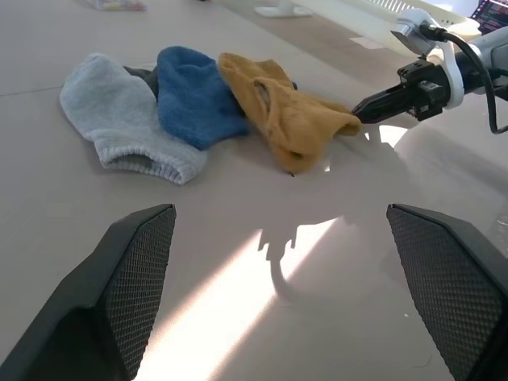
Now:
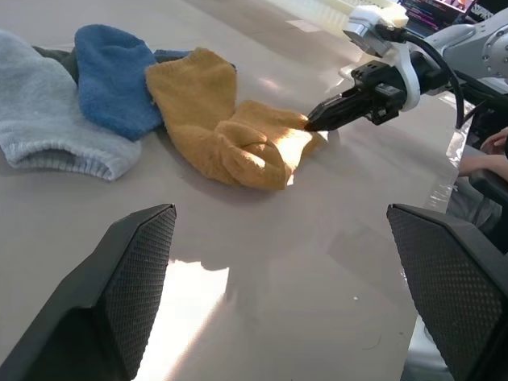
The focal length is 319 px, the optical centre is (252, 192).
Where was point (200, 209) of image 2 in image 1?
[257, 215]
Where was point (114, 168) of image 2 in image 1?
[183, 173]
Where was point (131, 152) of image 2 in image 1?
[199, 160]
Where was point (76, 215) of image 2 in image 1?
hidden
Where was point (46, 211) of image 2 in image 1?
[127, 206]
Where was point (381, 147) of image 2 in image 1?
[444, 167]
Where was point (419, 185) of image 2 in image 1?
[485, 208]
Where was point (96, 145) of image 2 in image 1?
[170, 152]
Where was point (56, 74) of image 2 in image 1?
[141, 90]
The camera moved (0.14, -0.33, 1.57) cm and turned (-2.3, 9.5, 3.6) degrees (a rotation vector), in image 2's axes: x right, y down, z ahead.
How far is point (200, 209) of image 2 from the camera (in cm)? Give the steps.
Match in image 1: (257, 215)
Lens distortion: small
With the camera's turn undone = (257, 215) rotated by (2.3, -9.5, -3.6) degrees = (205, 204)
Parallax in x = 205 - 200 = 5 px, too small to triangulate
Depth: about 22.3 cm
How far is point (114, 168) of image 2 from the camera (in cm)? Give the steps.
Match in image 1: (183, 173)
Lens distortion: small
With the camera's turn undone = (183, 173) rotated by (2.3, -9.5, -3.6) degrees = (123, 165)
Parallax in x = 123 - 114 = 9 px, too small to triangulate
Depth: about 21.5 cm
